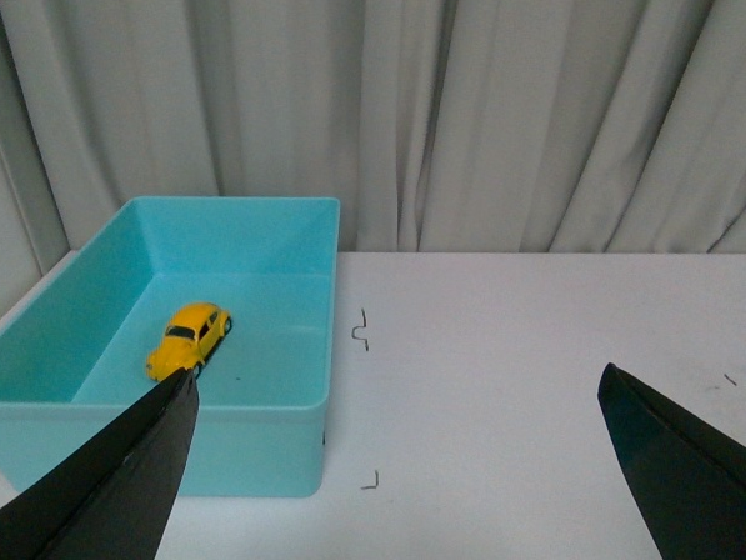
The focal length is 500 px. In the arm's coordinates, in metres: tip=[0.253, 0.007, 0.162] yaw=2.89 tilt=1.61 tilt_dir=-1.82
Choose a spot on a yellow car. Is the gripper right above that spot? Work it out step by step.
Yellow car: at (200, 325)
Going straight down, the gripper lands: below the picture
Gap right in the picture ≈ -0.136 m
Gap up in the picture ≈ 0.292 m
Picture right, in the arm's axes = (cos(yaw), sin(yaw)) = (cos(2.89), sin(2.89)) = (-0.969, 0.249)
Picture up, in the arm's axes = (-sin(yaw), cos(yaw)) = (-0.249, -0.969)
Move = gap right * picture right + gap up * picture up = -0.136 * (-0.969, 0.249) + 0.292 * (-0.249, -0.969) = (0.059, -0.317) m
Target = tip + move = (0.253, 0.007) + (0.059, -0.317) = (0.312, -0.310) m
Distance to move = sqrt(0.059^2 + (-0.317)^2) = 0.322 m
Lined up (within 0.02 m)? 0.322 >= 0.02, so no
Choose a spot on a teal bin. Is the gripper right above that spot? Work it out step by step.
Teal bin: at (250, 388)
Going straight down, the gripper lands: below the picture
Gap right in the picture ≈ -0.090 m
Gap up in the picture ≈ 0.266 m
Picture right, in the arm's axes = (cos(yaw), sin(yaw)) = (cos(2.89), sin(2.89)) = (-0.969, 0.249)
Picture up, in the arm's axes = (-sin(yaw), cos(yaw)) = (-0.249, -0.969)
Move = gap right * picture right + gap up * picture up = -0.090 * (-0.969, 0.249) + 0.266 * (-0.249, -0.969) = (0.021, -0.280) m
Target = tip + move = (0.253, 0.007) + (0.021, -0.280) = (0.274, -0.273) m
Distance to move = sqrt(0.021^2 + (-0.280)^2) = 0.281 m
Lined up (within 0.02 m)? 0.281 >= 0.02, so no
